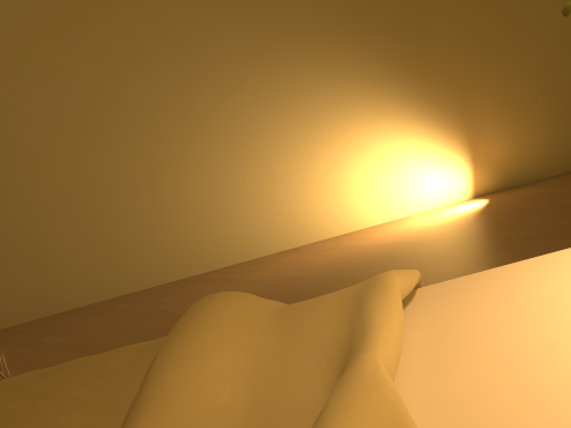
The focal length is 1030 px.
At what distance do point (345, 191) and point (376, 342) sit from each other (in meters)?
3.48

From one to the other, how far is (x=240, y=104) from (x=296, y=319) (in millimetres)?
3000

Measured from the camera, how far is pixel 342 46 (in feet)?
15.4

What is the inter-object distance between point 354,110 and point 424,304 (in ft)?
9.70

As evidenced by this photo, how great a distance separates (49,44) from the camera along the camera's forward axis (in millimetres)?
4818

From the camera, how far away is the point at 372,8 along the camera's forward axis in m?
4.66

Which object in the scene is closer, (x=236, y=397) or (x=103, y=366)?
(x=236, y=397)

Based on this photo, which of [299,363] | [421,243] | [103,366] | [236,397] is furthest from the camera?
[421,243]

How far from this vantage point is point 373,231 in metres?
4.69

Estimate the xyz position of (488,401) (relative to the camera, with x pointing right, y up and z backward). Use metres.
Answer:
(0.27, -0.25, -1.33)

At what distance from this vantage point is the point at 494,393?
53.2 inches

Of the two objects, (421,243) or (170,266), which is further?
(170,266)

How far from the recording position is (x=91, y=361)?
6.61 feet

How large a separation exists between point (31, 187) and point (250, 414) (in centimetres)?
372

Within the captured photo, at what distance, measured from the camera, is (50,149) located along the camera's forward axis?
16.1ft

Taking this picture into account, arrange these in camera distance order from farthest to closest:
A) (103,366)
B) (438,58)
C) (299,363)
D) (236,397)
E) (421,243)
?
(438,58), (421,243), (103,366), (299,363), (236,397)

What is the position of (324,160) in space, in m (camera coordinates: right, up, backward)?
(0.18, 0.25, -4.80)

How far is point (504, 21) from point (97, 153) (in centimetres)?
197

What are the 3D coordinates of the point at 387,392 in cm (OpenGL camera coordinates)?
(12, -20, -115)

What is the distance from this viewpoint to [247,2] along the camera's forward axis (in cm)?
470

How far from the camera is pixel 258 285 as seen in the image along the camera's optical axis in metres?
4.31

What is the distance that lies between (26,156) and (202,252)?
0.96m

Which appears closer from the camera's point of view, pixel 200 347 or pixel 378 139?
pixel 200 347
